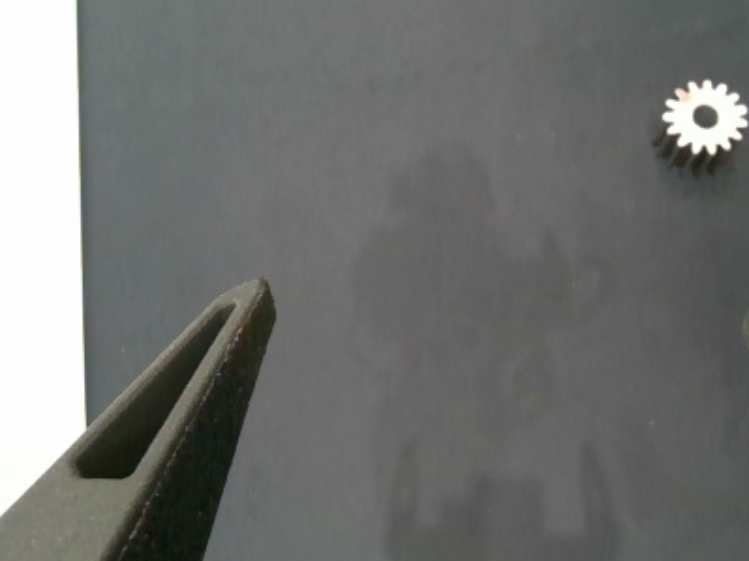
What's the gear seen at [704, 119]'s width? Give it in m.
0.049 metres
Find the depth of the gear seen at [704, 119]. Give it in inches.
15.0 inches
